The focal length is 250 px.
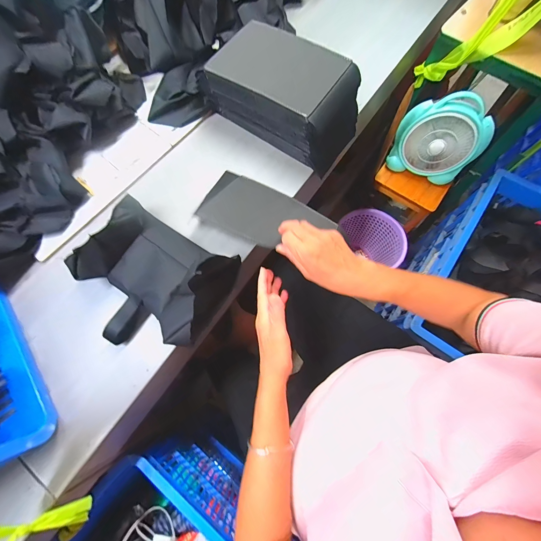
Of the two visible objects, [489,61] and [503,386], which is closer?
[503,386]

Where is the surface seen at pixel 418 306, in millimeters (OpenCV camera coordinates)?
(222, 54, 372)

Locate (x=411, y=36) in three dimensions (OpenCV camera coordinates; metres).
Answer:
(0.382, -0.635, 0.672)

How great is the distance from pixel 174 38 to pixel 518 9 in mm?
796

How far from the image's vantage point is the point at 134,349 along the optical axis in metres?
0.406

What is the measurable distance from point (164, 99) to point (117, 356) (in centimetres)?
53.1

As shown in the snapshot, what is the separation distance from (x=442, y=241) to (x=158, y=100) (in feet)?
3.183

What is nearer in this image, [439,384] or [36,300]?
[439,384]

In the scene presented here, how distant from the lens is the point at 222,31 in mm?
524

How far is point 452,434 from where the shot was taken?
21.6 cm

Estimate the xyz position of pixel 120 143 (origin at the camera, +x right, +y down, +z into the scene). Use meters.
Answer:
(-0.323, -0.275, 0.535)

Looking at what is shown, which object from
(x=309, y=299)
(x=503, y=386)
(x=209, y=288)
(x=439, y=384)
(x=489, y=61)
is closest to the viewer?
(x=503, y=386)

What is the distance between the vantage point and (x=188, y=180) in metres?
0.508

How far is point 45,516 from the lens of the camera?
337mm

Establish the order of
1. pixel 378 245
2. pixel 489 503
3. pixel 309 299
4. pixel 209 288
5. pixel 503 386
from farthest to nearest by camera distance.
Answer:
pixel 378 245 > pixel 309 299 > pixel 209 288 > pixel 503 386 > pixel 489 503

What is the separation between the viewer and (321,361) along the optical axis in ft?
1.676

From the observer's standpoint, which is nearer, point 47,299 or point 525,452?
point 525,452

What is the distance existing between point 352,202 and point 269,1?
0.818m

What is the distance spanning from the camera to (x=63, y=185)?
443mm

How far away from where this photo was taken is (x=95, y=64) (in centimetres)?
46.4

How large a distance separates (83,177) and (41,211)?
0.344 feet

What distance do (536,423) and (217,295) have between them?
37.4 cm

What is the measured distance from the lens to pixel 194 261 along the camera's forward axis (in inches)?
15.81
